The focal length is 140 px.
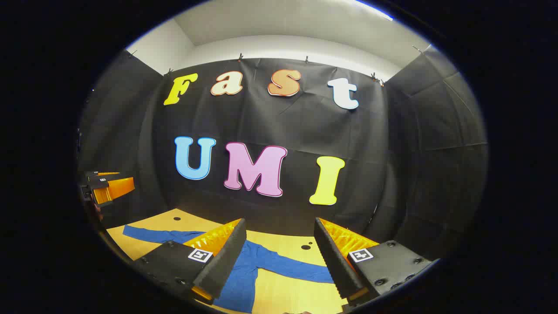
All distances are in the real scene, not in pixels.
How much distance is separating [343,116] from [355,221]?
73.3 cm

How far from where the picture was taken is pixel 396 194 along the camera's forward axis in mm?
583

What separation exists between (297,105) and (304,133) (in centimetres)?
18.6

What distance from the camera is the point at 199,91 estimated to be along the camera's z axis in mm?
715

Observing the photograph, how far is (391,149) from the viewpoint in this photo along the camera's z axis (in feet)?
2.19

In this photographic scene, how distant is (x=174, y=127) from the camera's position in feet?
2.35

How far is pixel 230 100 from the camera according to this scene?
73.3 centimetres

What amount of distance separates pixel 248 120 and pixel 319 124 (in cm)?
38.8

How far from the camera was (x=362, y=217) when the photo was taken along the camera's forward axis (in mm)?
712

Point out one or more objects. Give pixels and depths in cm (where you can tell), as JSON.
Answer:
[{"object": "yellow worktop", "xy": [279, 244], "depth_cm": 66.0}, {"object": "garment", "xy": [244, 270]}, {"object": "black cloth wall", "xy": [392, 152], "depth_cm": 65.7}]

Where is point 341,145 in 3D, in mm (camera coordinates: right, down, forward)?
(339, -94, 712)

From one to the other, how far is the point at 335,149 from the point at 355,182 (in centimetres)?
25.2

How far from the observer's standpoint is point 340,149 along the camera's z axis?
28.08 inches

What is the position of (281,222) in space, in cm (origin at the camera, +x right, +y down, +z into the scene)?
(0.9, 42.7, 77.0)

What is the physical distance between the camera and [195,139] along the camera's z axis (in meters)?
0.74
